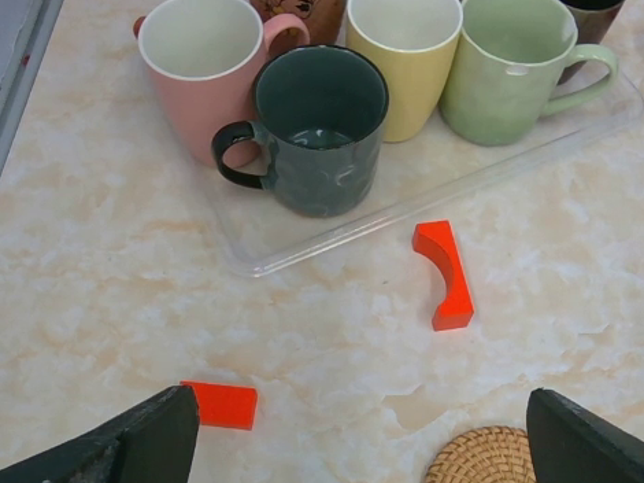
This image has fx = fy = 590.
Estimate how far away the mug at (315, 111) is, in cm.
40.4
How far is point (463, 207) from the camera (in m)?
0.466
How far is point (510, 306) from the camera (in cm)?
43.3
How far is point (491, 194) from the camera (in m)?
0.472
